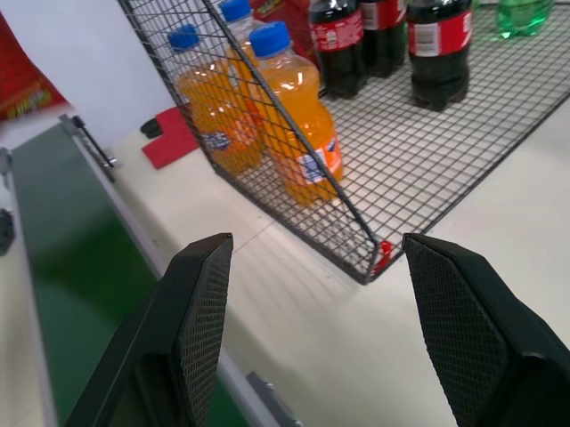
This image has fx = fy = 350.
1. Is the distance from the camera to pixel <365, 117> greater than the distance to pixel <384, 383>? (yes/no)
Yes.
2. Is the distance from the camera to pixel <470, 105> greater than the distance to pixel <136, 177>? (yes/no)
No.
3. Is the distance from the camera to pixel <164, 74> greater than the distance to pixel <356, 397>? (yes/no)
Yes.
